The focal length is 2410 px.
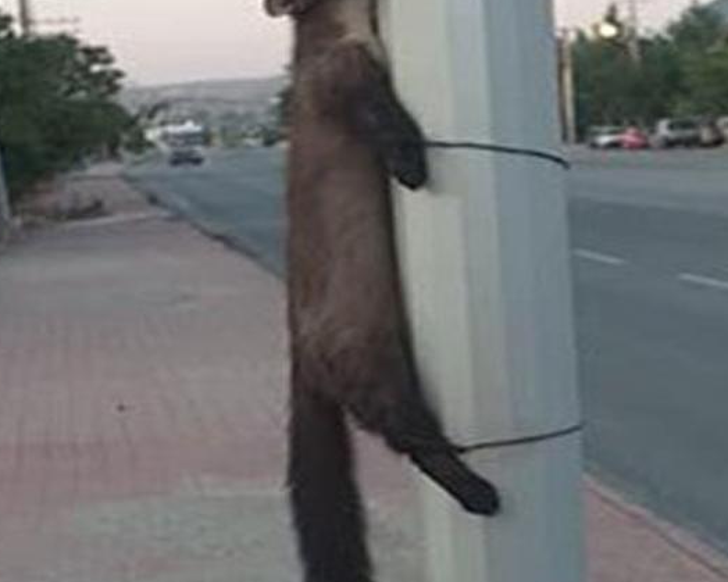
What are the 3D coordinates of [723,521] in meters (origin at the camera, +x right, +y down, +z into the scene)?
(1.56, 1.00, 10.40)

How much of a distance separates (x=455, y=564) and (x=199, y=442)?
35.3 feet

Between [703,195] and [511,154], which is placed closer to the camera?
[511,154]

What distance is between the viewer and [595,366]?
1674cm

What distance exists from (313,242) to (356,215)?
82 mm

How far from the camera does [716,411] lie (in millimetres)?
13920

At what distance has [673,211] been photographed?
127 feet

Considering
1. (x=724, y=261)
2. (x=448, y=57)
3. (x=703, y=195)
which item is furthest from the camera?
(x=703, y=195)

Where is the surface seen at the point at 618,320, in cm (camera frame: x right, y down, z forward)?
(212, 24, 2000)

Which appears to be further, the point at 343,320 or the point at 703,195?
the point at 703,195

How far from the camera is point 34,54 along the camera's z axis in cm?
5113

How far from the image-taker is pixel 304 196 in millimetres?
2795

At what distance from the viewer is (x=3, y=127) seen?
49622 mm

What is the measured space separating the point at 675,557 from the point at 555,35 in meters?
6.73

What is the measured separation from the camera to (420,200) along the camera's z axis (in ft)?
8.91

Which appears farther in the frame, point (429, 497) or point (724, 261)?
point (724, 261)

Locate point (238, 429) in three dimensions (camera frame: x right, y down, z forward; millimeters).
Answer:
(-725, 801, 13915)

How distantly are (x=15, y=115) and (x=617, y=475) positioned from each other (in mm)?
39415

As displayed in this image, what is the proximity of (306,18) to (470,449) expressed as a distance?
529 millimetres

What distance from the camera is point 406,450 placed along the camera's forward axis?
2740 mm

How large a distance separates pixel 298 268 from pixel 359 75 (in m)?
0.26

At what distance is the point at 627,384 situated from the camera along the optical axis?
15.6 m

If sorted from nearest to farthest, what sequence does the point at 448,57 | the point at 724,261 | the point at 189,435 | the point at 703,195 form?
the point at 448,57, the point at 189,435, the point at 724,261, the point at 703,195
